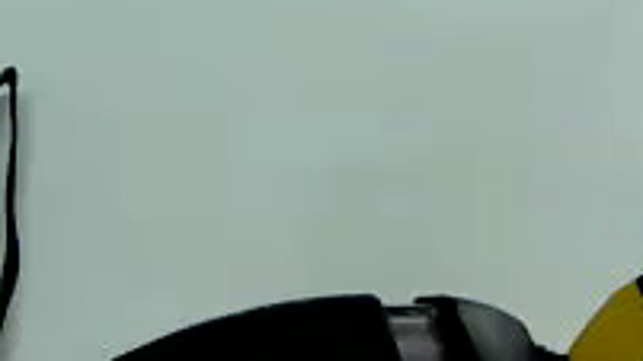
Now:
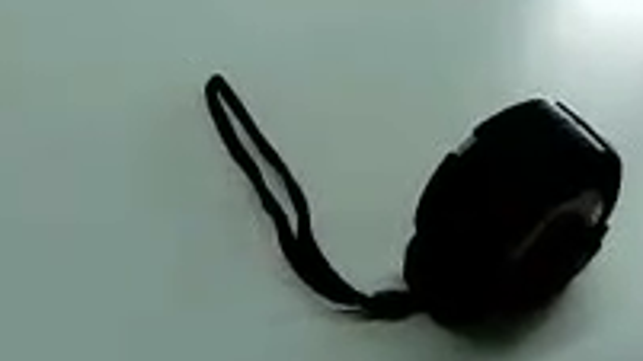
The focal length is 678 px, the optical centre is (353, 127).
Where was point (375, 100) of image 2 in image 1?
[293, 115]
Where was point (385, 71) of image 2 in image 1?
[347, 59]
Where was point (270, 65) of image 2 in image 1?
[142, 45]
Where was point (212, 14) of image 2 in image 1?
out of view
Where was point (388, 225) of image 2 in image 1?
out of view
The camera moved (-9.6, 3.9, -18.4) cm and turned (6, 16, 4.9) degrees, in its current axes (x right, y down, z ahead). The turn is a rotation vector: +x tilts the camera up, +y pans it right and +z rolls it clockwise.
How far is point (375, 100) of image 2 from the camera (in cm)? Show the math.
Same point in image 1: (293, 115)
Lens distortion: small
Without the rotation = (293, 115) rotated by (-6, -16, -4.9) degrees = (94, 202)
Disparity in x = 94 - 375 = -281 px
Pixels from centre = 94 - 353 = -259 px
Depth = (focal length × move right - pixels from centre × move ahead) / disparity = (678 × (-9.6) - (-259) × (-18.4)) / (-281) = (-6508.8 - 4765.6) / (-281) = -11274.4 / (-281) = 40.1 cm
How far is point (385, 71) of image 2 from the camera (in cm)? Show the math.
Same point in image 1: (347, 59)
Lens distortion: small
Without the rotation = (347, 59) rotated by (-6, -16, -4.9) degrees = (150, 138)
Disparity in x = 150 - 385 = -235 px
Pixels from centre = 150 - 353 = -203 px
Depth = (focal length × move right - pixels from centre × move ahead) / disparity = (678 × (-9.6) - (-203) × (-18.4)) / (-235) = (-6508.8 - 3735.2) / (-235) = -10244 / (-235) = 43.6 cm
